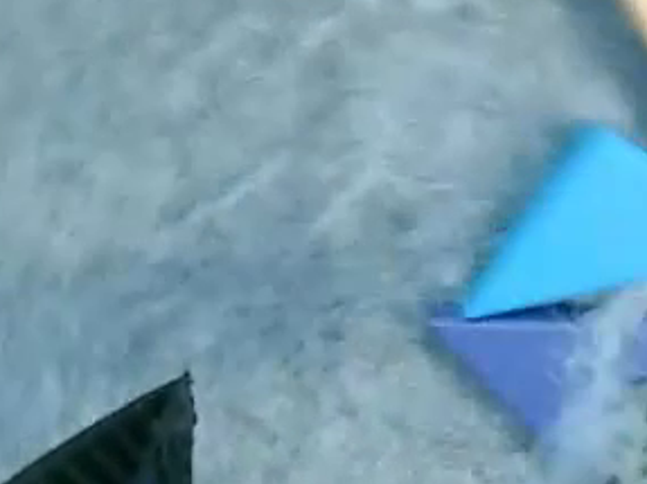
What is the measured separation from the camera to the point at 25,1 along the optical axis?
0.503 feet

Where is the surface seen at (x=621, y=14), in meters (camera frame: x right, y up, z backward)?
(0.042, 0.033, -0.151)

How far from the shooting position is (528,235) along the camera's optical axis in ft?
0.510

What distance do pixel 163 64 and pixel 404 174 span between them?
0.135 feet

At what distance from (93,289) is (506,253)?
0.068 m

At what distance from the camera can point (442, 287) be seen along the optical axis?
167mm

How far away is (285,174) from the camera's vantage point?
161mm

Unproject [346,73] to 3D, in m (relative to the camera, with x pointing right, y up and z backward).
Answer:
(0.003, 0.026, -0.155)

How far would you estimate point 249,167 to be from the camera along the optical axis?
161mm

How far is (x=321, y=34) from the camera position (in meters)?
0.153

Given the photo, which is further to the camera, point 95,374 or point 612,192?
point 95,374

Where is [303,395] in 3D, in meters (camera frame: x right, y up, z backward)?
(-0.004, -0.026, -0.175)

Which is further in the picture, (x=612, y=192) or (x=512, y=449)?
(x=512, y=449)

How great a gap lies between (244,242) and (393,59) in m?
0.038

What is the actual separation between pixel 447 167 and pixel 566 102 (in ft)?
0.065

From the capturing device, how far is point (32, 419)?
7.09 inches

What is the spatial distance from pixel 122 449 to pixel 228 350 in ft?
0.202

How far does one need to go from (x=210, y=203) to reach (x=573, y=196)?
0.183 ft

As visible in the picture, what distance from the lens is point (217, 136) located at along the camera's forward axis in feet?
0.524

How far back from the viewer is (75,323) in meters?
0.173
